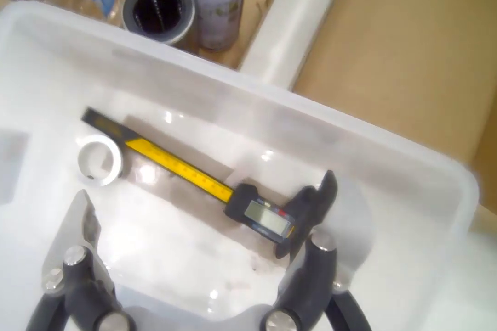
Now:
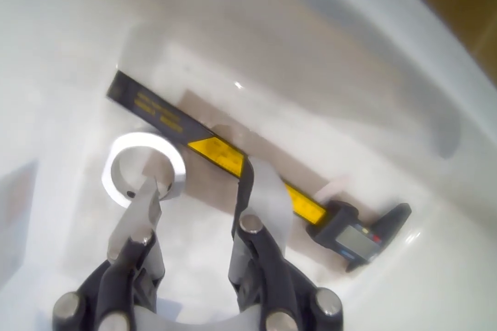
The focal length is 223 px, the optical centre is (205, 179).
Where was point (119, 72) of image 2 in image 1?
[88, 107]
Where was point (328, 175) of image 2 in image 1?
[232, 165]
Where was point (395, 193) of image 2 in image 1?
[298, 179]
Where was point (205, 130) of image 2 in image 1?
[137, 135]
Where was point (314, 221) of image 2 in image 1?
[225, 200]
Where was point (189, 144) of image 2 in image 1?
[125, 143]
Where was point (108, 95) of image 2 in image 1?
[80, 119]
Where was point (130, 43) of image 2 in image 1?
[97, 93]
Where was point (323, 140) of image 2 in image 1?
[222, 139]
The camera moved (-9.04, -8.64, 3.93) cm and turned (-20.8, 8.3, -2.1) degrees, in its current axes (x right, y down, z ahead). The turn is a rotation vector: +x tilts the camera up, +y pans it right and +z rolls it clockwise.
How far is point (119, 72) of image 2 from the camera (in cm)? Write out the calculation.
Same point in image 1: (88, 107)
Lens distortion: small
Without the rotation = (88, 107) rotated by (20.8, -8.3, 2.1) degrees = (12, -23)
Disparity in x = 12 - 119 = -107 px
Pixels from centre = 12 - 205 = -193 px
Depth = (focal length * move right - pixels from centre * move ahead) / disparity = (223 * (-9.04) - (-193) * 3.93) / (-107) = (-2015.92 - (-758.49)) / (-107) = -1257.43 / (-107) = 11.8 cm
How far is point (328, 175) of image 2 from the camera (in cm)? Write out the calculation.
Same point in image 1: (232, 165)
Lens distortion: small
Without the rotation = (232, 165) rotated by (20.8, -8.3, 2.1) degrees = (202, 79)
Disparity in x = 202 - 328 = -126 px
Pixels from centre = 202 - 205 = -3 px
Depth = (focal length * move right - pixels from centre * move ahead) / disparity = (223 * (-9.04) - (-3) * 3.93) / (-126) = (-2015.92 - (-11.79)) / (-126) = -2004.13 / (-126) = 15.9 cm
